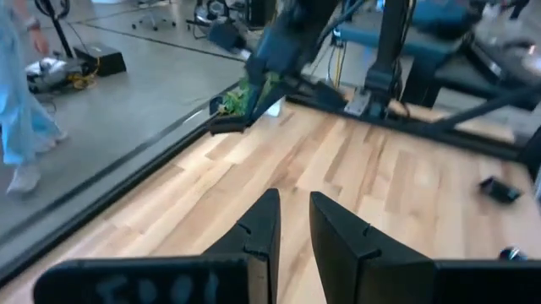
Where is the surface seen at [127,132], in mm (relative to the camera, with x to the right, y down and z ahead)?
(-1185, -181, 2214)

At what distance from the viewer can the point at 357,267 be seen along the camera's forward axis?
62 millimetres

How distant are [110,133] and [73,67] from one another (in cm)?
133.5

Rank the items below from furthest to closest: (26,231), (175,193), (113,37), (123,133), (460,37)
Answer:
(113,37), (123,133), (26,231), (460,37), (175,193)

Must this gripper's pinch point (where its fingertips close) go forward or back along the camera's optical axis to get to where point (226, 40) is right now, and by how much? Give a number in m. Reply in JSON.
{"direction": "forward", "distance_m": 0.218}

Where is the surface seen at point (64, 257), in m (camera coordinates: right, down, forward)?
(-0.322, 0.159, 0.418)

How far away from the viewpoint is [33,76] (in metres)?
2.639

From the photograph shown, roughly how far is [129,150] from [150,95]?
36.22 inches

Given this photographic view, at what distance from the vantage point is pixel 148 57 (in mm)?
3499

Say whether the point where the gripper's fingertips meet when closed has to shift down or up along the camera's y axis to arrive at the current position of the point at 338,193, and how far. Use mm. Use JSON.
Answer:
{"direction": "down", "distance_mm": 60}

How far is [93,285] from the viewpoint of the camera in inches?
1.41

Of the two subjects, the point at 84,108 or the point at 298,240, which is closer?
the point at 298,240

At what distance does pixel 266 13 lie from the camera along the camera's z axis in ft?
11.648

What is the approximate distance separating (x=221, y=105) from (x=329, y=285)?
2.389ft

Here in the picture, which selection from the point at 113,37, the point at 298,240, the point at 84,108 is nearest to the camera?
the point at 298,240

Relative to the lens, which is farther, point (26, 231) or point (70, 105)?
point (70, 105)

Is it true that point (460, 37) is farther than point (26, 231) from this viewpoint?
No

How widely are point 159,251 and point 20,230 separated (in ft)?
5.181

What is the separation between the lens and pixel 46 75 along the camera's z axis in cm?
271.1

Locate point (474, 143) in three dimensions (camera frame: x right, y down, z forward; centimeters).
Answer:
(50.6, -2.8, 68.0)

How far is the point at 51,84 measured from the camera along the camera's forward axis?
8.961 feet

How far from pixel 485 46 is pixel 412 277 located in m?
1.372

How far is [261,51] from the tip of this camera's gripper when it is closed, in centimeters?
25.0

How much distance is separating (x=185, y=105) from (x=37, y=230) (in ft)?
4.891

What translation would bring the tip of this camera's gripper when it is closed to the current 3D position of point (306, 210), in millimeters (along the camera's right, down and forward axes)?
(52, 86, 401)

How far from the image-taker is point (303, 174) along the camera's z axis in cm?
58.9

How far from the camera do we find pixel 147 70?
3.182m
